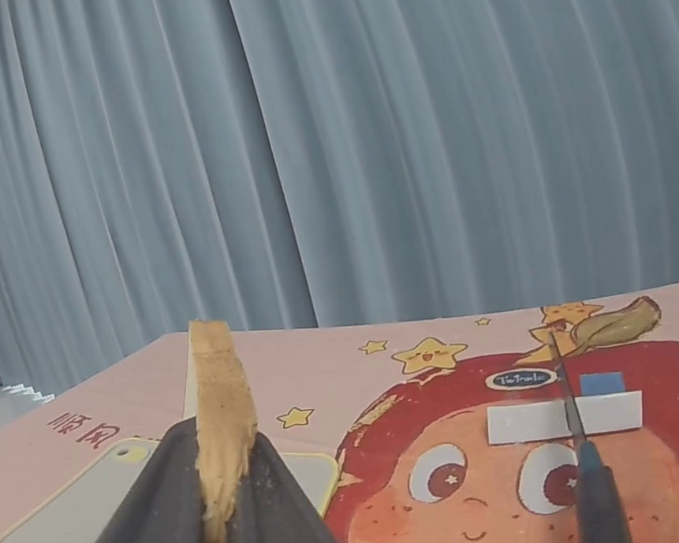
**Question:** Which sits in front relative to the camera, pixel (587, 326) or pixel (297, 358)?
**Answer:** pixel (587, 326)

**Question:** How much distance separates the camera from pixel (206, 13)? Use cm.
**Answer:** 100.5 cm

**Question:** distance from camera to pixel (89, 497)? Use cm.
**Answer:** 30.9 cm

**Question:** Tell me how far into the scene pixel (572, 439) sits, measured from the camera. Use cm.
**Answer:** 28.4 cm

